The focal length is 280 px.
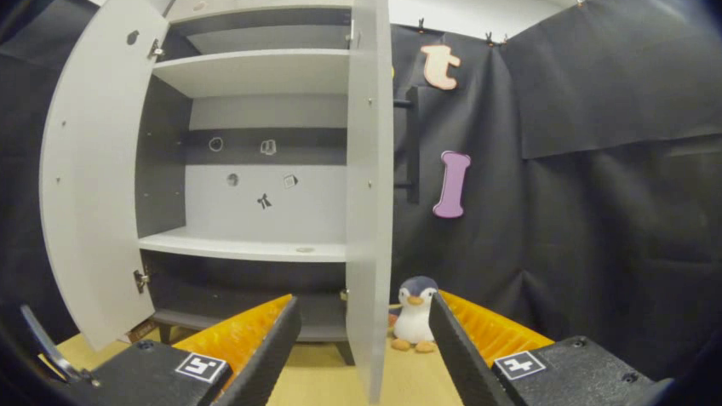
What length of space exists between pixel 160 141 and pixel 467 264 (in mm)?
1212

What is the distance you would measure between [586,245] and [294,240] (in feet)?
3.431

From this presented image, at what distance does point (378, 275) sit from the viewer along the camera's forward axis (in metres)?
0.263

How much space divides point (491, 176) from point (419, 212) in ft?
1.171

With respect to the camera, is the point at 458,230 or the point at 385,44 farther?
the point at 458,230

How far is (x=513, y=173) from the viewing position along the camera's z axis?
1040mm

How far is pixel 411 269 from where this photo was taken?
3.640ft

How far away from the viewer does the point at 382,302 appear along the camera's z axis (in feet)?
0.870

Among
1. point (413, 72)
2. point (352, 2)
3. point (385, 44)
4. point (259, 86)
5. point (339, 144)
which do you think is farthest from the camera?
point (413, 72)

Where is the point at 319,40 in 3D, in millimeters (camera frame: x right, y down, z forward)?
(-111, -494, 609)

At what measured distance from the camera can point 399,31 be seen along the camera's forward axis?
1021 mm

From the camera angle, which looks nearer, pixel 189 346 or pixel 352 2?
pixel 189 346

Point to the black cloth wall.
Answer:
(621, 202)

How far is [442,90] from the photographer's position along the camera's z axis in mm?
1026

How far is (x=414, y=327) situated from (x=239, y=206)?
0.656 m

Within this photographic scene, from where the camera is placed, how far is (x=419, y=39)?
3.385 feet

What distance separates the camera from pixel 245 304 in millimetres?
700

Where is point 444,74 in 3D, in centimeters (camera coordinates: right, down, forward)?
(36.4, -62.2, 101.8)

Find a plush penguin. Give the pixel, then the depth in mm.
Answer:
(415, 312), 726 mm
